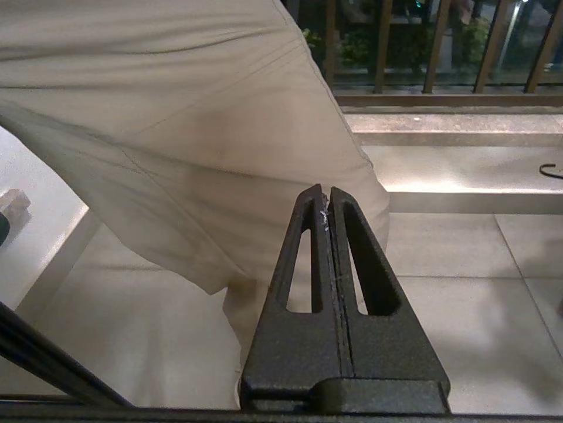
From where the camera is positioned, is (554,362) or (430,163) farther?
(430,163)

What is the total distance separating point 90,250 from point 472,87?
1.116 metres

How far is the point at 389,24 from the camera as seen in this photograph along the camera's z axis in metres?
0.904

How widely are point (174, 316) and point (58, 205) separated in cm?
42.7

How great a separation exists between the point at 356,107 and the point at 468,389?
69.7 centimetres

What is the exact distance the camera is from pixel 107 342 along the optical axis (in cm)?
86.8

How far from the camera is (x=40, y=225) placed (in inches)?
37.09

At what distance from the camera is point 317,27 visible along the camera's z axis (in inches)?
36.18

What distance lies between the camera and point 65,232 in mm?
1025

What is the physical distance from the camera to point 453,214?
42.99 inches

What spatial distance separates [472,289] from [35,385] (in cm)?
99.8

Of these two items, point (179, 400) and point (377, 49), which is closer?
point (179, 400)

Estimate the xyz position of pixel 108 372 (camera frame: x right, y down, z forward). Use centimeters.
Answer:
(-36.6, 34.0, 81.4)

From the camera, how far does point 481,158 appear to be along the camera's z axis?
1.001 metres

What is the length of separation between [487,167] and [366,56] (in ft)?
1.435

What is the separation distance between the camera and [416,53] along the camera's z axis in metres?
0.941

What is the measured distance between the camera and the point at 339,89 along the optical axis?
101.3cm

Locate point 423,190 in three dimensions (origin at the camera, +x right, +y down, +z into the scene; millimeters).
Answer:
(401, -60, 1070)

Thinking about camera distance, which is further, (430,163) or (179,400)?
(430,163)

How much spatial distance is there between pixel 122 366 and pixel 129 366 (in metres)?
0.016

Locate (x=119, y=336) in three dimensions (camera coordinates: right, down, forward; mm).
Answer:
(-369, 283, 876)
